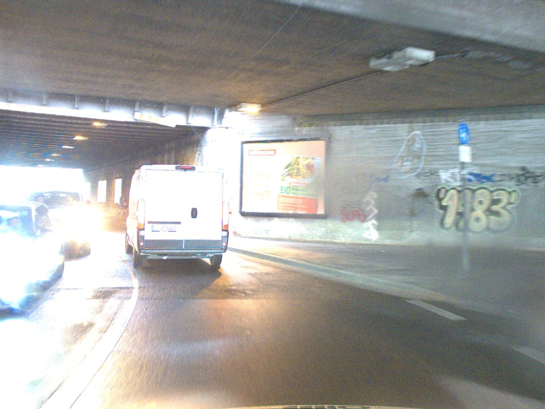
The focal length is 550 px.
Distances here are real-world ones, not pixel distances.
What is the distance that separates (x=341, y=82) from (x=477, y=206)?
6.48m

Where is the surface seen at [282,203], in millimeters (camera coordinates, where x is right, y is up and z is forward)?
(390, 21, 20684)

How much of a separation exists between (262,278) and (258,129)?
10887mm

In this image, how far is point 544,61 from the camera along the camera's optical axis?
11083mm

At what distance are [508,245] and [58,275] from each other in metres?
12.6

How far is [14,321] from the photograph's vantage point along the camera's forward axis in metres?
7.37

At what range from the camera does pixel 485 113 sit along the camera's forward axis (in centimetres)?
1702

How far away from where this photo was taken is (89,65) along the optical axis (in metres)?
12.8

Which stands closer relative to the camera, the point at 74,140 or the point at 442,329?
the point at 442,329

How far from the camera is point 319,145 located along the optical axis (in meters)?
19.9

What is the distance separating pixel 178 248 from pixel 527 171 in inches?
430

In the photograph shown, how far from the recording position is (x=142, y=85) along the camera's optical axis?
1495 centimetres

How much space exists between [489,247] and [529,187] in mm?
2166

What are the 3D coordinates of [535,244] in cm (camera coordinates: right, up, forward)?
(793, -116, 1624)

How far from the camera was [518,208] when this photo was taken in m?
16.5

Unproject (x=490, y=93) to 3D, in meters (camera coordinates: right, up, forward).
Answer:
(5.94, 2.88, 14.72)

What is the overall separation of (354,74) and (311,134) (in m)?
7.26

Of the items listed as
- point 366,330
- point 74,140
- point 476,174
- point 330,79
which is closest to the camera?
point 366,330

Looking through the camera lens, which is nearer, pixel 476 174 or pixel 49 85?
pixel 49 85

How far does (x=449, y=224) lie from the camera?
17536 mm

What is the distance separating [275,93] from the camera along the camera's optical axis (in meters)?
15.6

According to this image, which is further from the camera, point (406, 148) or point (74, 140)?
point (74, 140)

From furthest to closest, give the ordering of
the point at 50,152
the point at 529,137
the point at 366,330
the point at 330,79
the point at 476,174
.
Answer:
the point at 50,152 > the point at 476,174 > the point at 529,137 > the point at 330,79 > the point at 366,330
